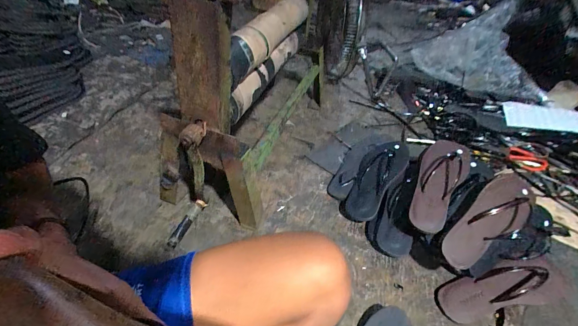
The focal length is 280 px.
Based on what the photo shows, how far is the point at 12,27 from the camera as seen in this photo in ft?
3.305

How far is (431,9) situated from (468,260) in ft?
6.681

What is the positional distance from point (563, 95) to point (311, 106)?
2.906 feet

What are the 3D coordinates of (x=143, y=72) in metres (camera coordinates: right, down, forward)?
(-0.602, -0.374, 1.166)

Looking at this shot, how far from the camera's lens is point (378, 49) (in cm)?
137.4

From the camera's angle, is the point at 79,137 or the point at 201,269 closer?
the point at 201,269

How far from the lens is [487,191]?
1.883 ft

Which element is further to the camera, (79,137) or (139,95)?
(139,95)

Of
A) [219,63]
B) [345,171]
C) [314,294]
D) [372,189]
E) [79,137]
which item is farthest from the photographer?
[79,137]

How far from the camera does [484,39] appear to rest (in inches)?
42.16

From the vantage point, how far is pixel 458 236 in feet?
1.749

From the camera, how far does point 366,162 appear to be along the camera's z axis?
2.502 ft

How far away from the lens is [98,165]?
2.573 ft

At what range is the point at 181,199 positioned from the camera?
697mm

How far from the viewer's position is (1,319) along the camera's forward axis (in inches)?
4.63

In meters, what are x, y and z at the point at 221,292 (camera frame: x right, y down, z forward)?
(-0.078, 0.149, 0.322)

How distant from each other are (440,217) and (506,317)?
0.204m

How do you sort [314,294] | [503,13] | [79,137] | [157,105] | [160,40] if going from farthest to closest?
[160,40] > [503,13] > [157,105] > [79,137] > [314,294]

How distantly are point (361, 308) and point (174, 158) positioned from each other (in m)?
0.478

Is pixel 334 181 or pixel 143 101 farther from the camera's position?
pixel 143 101

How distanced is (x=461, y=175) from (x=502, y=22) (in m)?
0.978

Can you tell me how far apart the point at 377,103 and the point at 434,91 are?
232mm

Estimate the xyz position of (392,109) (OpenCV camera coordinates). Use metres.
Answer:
(0.386, -0.198, 1.070)
